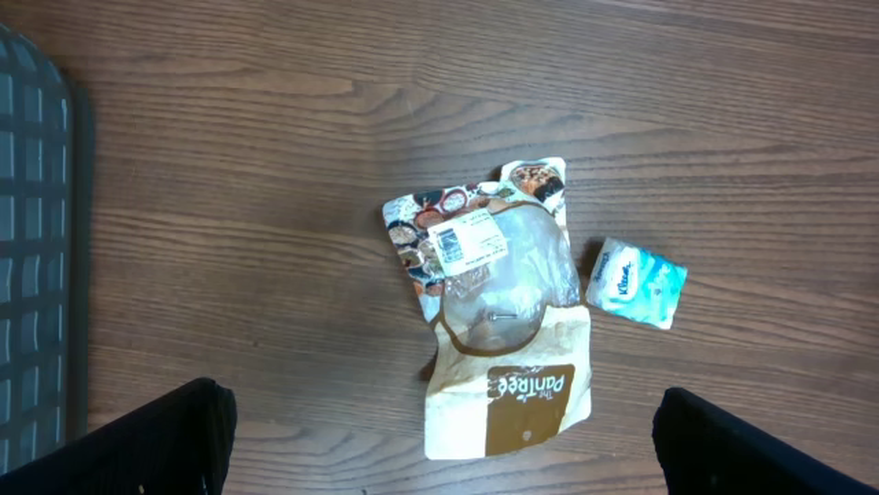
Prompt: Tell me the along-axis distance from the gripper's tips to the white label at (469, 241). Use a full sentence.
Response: The remaining forward travel before the fingers are even with the white label at (469, 241) is 8.5 in.

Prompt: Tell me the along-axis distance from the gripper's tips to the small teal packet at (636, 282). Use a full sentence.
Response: The remaining forward travel before the fingers are even with the small teal packet at (636, 282) is 8.6 in.

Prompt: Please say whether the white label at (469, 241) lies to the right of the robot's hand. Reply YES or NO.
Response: YES

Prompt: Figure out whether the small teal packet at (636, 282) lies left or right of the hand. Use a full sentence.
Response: To bring the tool in line with the small teal packet at (636, 282), nudge it right.

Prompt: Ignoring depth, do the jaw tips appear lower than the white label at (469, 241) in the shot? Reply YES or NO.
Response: YES.

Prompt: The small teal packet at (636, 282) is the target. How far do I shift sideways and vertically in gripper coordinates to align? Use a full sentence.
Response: Move the gripper 5.7 in to the right and 3.8 in down.

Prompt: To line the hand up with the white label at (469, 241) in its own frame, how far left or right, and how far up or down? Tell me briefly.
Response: It's 0.8 in to the right and 2.5 in down.

